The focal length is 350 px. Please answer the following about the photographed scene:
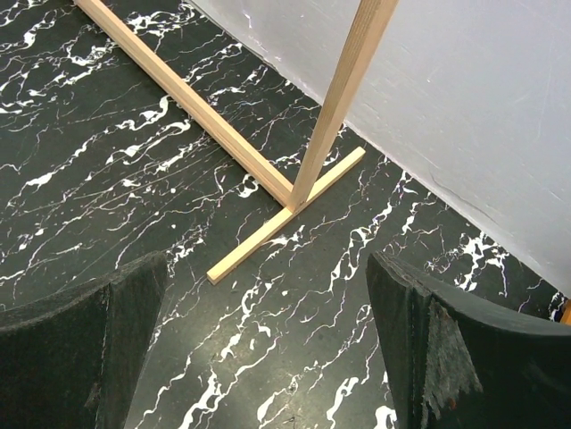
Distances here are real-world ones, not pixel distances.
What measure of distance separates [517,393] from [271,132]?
1.551ft

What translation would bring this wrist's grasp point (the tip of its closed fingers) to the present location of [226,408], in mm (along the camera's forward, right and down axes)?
(205, -53, 177)

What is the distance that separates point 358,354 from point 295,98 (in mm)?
372

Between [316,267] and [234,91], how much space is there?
29.0 cm

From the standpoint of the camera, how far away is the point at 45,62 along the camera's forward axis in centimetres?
49.0

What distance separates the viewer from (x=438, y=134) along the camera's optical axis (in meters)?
0.45

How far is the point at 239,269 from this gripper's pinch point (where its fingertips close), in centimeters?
27.5

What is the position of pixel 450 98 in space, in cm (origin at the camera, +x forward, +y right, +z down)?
(41.4, 19.5, -14.1)

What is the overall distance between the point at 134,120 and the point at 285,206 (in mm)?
240

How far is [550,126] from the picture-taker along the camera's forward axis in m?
0.36

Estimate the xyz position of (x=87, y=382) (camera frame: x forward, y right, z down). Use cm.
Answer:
(8.6, -4.9, 4.1)

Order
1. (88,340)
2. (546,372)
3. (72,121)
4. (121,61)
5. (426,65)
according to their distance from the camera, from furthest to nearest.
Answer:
1. (121,61)
2. (72,121)
3. (426,65)
4. (88,340)
5. (546,372)

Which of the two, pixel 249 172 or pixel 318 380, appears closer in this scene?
pixel 318 380

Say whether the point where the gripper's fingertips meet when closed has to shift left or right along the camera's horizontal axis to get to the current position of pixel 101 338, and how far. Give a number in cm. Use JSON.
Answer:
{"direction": "left", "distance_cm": 4.1}

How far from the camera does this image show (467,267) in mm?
466

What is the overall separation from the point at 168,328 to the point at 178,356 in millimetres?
31

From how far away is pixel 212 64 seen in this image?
0.54m

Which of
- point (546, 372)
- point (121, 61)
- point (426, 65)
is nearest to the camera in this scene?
point (546, 372)

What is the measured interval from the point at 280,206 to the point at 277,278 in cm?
9.5

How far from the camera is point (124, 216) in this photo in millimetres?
419

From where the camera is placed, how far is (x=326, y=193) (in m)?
0.48

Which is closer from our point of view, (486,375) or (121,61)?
(486,375)

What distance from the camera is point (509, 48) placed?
339 millimetres

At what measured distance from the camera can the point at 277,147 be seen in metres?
0.50

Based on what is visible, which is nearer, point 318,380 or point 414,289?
point 414,289

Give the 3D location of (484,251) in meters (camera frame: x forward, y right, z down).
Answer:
(0.481, 0.273, 0.046)

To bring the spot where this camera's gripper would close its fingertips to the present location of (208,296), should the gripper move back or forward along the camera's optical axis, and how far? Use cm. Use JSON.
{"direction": "forward", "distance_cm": 24.8}
